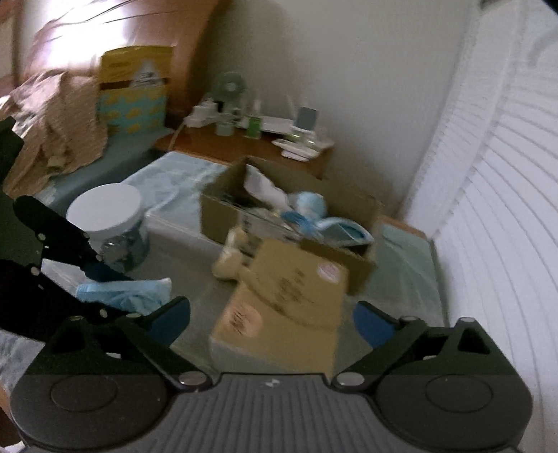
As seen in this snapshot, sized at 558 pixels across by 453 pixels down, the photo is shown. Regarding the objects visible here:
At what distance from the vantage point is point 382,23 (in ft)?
2.157

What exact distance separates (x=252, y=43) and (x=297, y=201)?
801 millimetres

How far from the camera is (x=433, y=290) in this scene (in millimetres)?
342

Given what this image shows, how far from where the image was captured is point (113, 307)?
0.584 feet

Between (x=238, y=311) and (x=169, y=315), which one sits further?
(x=238, y=311)

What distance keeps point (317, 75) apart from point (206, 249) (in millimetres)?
794

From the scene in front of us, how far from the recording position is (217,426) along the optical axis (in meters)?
0.037

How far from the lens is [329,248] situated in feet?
0.918

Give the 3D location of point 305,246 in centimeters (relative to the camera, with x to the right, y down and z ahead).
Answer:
(2.9, 2.2, 28.8)

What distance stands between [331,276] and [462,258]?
0.845ft

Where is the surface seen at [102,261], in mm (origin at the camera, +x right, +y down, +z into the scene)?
(-159, 29, 201)

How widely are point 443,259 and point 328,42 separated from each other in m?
0.786

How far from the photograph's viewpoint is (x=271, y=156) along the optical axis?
2.441 feet

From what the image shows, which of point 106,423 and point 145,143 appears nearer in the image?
point 106,423

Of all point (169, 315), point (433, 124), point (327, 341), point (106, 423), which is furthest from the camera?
point (433, 124)

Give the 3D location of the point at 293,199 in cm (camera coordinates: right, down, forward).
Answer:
(2.1, -4.1, 39.4)

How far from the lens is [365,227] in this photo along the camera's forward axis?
0.393 meters

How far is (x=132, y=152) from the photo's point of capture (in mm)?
681

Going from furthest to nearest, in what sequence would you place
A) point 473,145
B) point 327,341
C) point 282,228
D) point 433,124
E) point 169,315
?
point 433,124 → point 473,145 → point 282,228 → point 327,341 → point 169,315

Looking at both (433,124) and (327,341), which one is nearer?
(327,341)

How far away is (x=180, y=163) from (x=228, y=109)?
37.7 centimetres

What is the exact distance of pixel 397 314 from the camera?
296mm

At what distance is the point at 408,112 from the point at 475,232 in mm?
636
